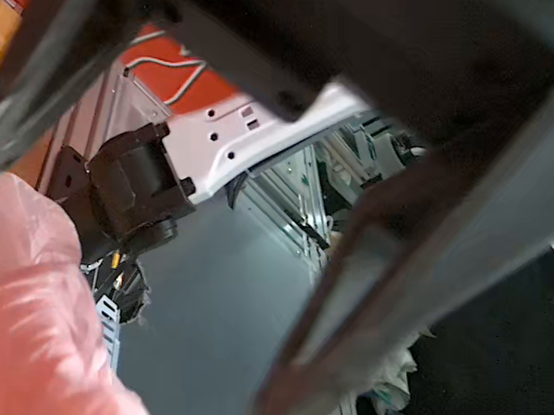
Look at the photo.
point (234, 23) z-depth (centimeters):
14.0
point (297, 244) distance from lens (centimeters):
97.5
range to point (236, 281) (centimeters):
75.8
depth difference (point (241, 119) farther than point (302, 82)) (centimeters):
32.3
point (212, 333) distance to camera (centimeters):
66.1
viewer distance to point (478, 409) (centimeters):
152.0
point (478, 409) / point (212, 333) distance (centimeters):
103.4
